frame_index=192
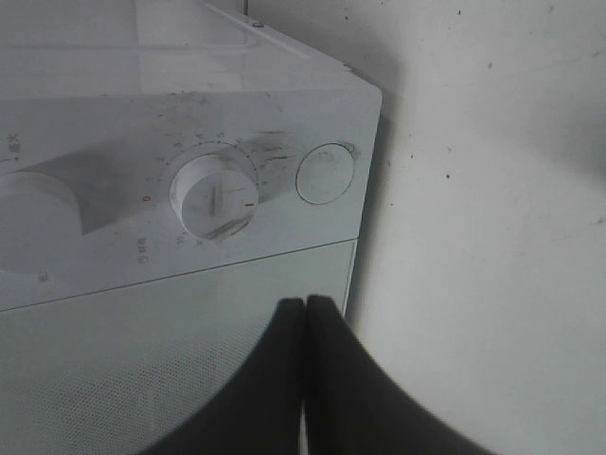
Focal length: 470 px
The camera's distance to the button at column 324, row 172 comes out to 249 millimetres.
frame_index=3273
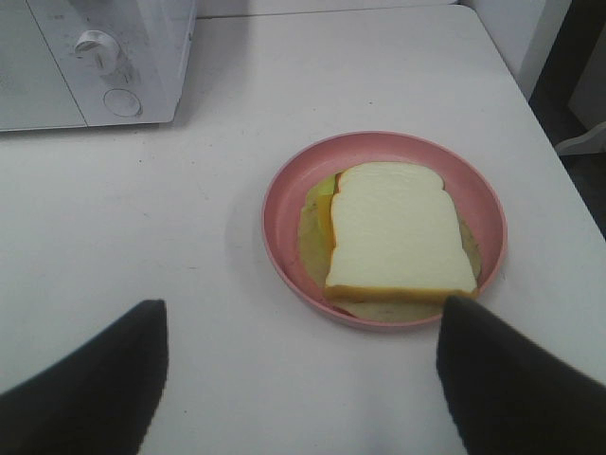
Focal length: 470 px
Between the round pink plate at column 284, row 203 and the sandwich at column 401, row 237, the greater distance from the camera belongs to the round pink plate.
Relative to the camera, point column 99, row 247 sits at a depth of 434 millimetres.
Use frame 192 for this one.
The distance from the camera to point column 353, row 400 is 73 millimetres.
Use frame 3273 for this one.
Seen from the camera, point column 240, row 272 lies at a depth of 413 millimetres.
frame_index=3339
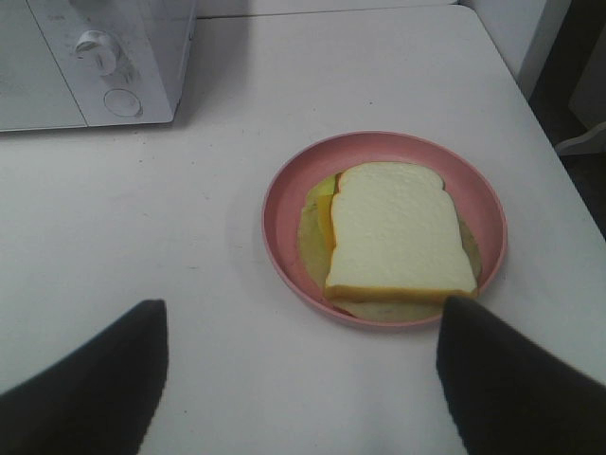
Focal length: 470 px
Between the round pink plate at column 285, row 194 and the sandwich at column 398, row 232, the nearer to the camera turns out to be the sandwich.
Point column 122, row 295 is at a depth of 403 millimetres.
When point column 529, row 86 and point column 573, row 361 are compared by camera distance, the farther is point column 529, row 86.
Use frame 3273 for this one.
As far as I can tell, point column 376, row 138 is 477 millimetres from the camera.
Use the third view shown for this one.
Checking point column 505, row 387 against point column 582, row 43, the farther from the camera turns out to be point column 582, row 43.
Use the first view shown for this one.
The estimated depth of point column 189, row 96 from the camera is 198 millimetres.
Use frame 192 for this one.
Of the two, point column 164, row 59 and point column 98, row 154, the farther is point column 164, row 59.
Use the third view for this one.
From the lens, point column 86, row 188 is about 481 millimetres away.
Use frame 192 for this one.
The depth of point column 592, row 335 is 178 millimetres.
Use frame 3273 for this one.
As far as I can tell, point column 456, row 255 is 356 millimetres from the camera.
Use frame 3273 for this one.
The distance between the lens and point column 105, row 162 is 503 millimetres.
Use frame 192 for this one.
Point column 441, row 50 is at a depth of 228 millimetres.
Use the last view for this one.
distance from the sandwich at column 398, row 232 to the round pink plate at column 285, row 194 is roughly 123 millimetres
